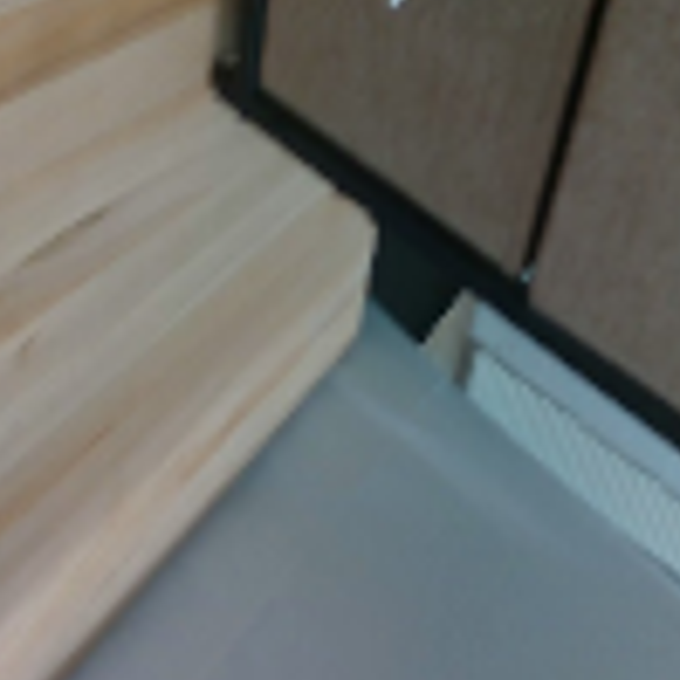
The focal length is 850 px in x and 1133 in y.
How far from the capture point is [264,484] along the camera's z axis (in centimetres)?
86.2

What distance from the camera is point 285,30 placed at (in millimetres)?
539

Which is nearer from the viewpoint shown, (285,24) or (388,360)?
(285,24)

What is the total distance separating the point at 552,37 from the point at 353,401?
0.559 metres

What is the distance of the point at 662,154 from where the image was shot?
426 mm

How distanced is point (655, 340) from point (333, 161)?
0.213m

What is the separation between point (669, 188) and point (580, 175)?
0.045 m

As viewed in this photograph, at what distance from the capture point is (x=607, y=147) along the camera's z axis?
0.440 meters

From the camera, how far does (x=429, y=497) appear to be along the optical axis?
92.1 centimetres

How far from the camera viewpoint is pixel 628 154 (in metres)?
0.435

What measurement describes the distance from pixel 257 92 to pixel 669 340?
0.925 ft

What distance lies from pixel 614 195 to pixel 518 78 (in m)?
0.070

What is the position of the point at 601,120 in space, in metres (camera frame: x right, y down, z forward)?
(0.134, -0.085, 0.438)

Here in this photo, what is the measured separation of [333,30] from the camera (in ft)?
1.703

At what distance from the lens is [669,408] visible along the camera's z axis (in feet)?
1.520

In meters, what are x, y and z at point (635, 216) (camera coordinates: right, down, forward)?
(0.153, -0.048, 0.441)

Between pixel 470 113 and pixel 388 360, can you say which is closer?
pixel 470 113

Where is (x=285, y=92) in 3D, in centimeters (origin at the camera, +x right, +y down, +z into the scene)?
(-3.6, -12.1, 55.3)

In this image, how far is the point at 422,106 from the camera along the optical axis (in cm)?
49.9

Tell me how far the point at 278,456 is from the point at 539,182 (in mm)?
479
